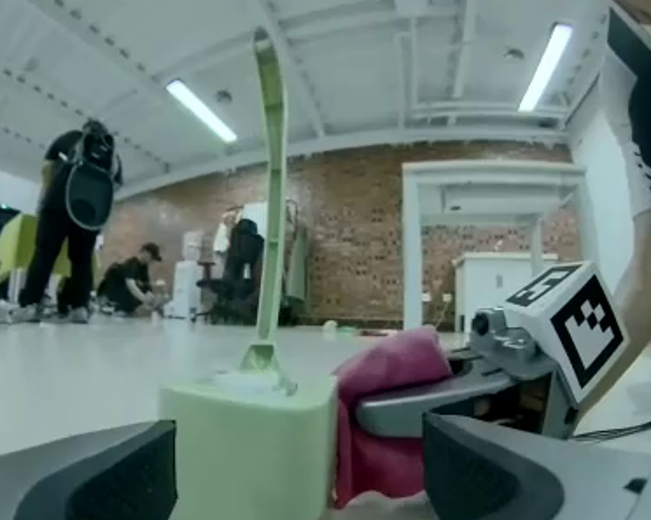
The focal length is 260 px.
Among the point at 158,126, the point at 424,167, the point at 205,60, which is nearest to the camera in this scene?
the point at 424,167

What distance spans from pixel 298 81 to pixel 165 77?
66.44 inches

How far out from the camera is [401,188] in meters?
3.321

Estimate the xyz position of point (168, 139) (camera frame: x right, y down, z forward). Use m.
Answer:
(-2.579, -2.102, 3.832)

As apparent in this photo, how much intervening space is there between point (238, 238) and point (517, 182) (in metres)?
2.432

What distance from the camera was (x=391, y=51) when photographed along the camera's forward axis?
2.494 meters

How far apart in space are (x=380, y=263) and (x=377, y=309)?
555 mm

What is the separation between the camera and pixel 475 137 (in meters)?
3.173

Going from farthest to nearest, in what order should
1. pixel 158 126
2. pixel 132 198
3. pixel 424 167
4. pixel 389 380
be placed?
pixel 132 198, pixel 158 126, pixel 424 167, pixel 389 380

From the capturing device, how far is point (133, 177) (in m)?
4.772

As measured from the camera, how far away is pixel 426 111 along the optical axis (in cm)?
300.4

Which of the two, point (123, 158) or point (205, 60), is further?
point (123, 158)

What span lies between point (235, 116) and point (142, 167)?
2.512 m

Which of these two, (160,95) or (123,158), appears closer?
(160,95)

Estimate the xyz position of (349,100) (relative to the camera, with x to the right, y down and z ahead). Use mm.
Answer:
(336, -2118, 3270)

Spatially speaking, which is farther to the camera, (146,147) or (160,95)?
(146,147)

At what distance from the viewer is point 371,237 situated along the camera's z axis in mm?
3292

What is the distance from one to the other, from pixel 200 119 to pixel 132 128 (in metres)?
1.237

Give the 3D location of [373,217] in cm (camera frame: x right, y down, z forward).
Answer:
(61.2, -53.7, 333.8)

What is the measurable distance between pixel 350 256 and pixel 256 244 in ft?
3.887

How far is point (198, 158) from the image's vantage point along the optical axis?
4.405 meters

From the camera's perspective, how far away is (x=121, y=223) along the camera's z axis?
4.705 metres

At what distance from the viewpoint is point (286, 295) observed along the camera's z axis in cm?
279.4
